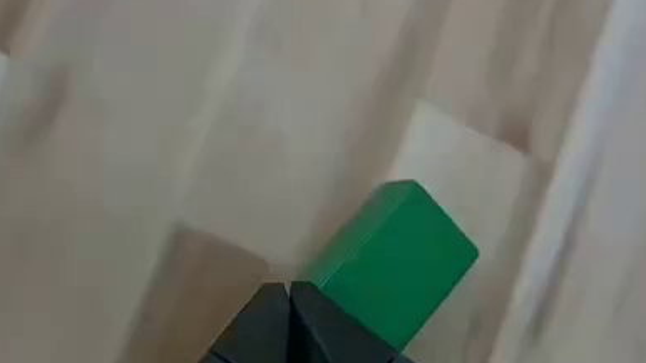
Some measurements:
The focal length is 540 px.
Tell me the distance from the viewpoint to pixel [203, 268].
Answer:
0.113 meters.
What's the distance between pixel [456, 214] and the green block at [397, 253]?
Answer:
0.028 meters.
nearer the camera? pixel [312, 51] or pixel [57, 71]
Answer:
Pixel [57, 71].
